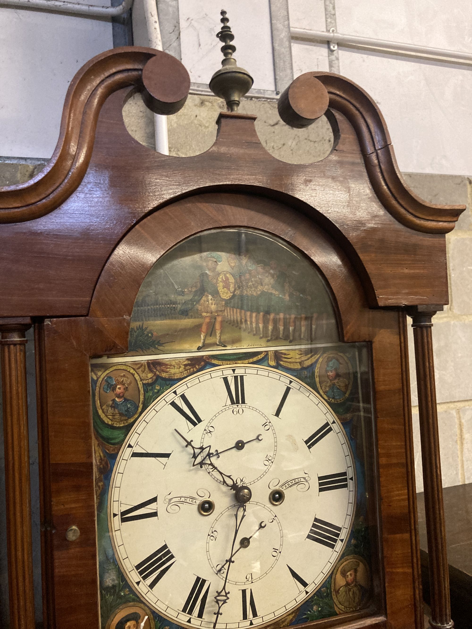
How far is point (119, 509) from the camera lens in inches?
28.2

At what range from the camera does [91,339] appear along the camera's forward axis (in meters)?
0.70

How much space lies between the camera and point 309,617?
0.79 meters

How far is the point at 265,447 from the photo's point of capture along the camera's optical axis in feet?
2.62

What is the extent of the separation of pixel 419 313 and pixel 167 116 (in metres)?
0.72

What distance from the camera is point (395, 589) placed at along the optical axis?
81cm

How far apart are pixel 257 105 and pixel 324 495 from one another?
3.05 feet

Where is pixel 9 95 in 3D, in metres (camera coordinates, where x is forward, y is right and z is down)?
(1.13, -0.52, -0.50)

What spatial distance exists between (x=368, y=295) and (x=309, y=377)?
0.57 ft

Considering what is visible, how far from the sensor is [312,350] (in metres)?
0.84

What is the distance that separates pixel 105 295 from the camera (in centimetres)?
71

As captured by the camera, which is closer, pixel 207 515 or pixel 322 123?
pixel 207 515

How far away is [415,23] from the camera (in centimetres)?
149

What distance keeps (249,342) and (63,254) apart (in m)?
0.31

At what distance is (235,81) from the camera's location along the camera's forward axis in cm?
80

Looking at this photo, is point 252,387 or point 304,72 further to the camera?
point 304,72

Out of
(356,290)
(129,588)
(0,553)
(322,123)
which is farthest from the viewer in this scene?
(322,123)

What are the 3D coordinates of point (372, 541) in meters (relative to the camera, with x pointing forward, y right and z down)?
(0.84, 0.23, 0.38)

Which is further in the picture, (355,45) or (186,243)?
(355,45)

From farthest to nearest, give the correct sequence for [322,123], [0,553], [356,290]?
[322,123] → [0,553] → [356,290]

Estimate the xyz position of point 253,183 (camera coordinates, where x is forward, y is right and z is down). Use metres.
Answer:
(0.77, 0.03, -0.20)

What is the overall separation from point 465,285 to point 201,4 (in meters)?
1.03

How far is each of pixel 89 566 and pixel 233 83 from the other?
756 millimetres
